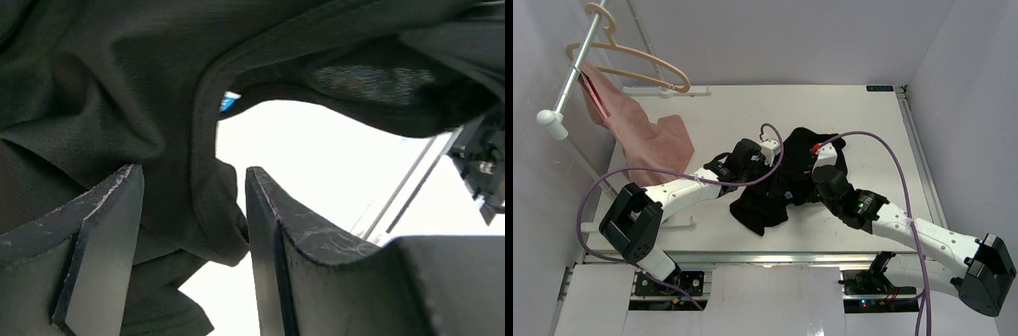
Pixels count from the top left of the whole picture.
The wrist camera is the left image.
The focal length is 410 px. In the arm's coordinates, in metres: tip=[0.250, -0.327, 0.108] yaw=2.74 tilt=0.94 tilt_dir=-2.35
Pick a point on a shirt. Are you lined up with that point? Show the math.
Shirt: at (93, 63)
Going straight down, the gripper lands at: (182, 171)
Gap right in the image ≈ -0.036 m
Gap up in the image ≈ 0.038 m
Image right, in the arm's axes = (cos(yaw), sin(yaw)) = (cos(2.74), sin(2.74)) = (-0.920, 0.391)
Image up, in the arm's axes = (-sin(yaw), cos(yaw)) = (-0.391, -0.920)
Move = gap right * image right + gap up * image up = -0.036 * (-0.920, 0.391) + 0.038 * (-0.391, -0.920) = (0.018, -0.049) m
Goal = tip + move = (0.250, -0.327) + (0.018, -0.049) = (0.268, -0.376) m
Length of the move = sqrt(0.018^2 + (-0.049)^2) = 0.052 m
Lined up (within 0.02 m)? 0.052 >= 0.02, so no
